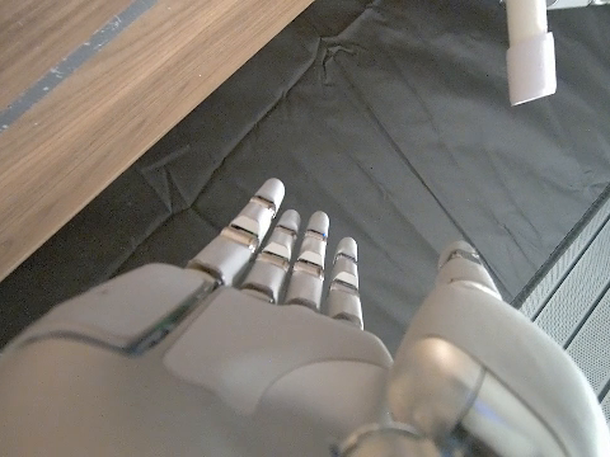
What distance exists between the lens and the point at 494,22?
0.615 m

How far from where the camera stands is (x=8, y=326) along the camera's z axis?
530 mm

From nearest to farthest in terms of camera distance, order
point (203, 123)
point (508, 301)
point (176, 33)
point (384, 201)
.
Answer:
point (176, 33), point (203, 123), point (384, 201), point (508, 301)

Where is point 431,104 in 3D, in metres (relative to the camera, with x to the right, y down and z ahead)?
(0.283, -0.255, 0.609)

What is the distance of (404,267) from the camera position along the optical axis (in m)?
0.634

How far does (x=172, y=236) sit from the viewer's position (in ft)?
1.831

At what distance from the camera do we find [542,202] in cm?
67.5

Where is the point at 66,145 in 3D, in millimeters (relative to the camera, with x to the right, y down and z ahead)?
(-265, -86, 357)

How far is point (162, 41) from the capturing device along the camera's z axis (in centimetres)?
33.7

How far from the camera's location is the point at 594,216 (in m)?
0.707

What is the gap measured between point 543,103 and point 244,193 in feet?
2.464

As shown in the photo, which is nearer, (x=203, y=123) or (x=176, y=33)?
(x=176, y=33)

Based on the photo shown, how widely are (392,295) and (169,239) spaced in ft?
1.559

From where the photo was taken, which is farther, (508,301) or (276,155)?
(508,301)

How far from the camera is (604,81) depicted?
26.50 inches

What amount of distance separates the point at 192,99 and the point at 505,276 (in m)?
0.794

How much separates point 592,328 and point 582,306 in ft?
0.297

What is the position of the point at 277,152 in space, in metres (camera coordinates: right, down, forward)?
(-0.050, -0.136, 0.570)

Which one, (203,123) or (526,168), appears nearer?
(203,123)

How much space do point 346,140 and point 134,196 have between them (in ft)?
1.335

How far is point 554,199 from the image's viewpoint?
681 millimetres

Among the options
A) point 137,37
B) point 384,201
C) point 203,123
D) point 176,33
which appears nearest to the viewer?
point 137,37

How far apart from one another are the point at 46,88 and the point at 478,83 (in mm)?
739
